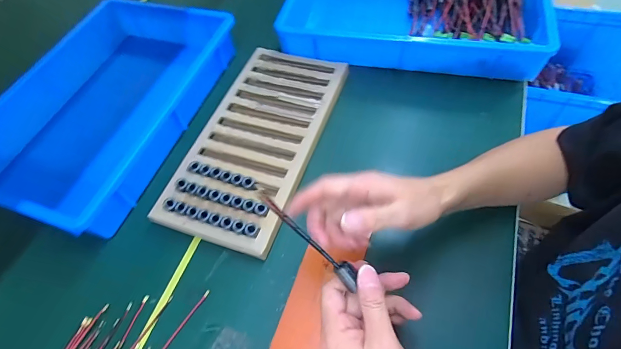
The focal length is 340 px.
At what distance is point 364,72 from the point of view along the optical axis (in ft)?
2.00

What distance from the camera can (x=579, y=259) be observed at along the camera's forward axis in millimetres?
333

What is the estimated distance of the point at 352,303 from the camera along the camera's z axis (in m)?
0.33

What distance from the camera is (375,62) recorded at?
0.60 meters

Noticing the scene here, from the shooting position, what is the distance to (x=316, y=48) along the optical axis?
23.35 inches

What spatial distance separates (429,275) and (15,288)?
66.6 centimetres

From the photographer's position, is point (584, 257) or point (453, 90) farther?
point (453, 90)

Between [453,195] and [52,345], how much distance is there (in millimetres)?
675

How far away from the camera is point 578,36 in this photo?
1.08 meters

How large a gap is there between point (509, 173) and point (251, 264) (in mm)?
329

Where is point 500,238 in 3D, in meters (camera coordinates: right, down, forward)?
(0.241, 0.081, 0.436)

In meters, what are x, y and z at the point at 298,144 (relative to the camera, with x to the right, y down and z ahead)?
(-0.019, -0.045, 0.517)

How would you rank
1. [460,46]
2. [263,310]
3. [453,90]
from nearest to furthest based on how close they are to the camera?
[263,310] → [460,46] → [453,90]

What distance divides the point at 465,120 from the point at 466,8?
205 millimetres

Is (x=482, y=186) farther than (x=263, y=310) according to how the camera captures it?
No

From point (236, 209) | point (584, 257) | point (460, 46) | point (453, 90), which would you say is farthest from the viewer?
point (453, 90)

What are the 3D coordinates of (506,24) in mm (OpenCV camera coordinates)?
(346, -265, 605)

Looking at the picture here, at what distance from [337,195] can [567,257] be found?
242 millimetres

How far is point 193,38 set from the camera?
0.66m

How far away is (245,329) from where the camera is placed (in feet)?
1.34

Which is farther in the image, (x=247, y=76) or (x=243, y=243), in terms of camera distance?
(x=247, y=76)

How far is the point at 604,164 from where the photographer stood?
33.1 centimetres

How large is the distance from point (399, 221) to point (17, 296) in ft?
2.13
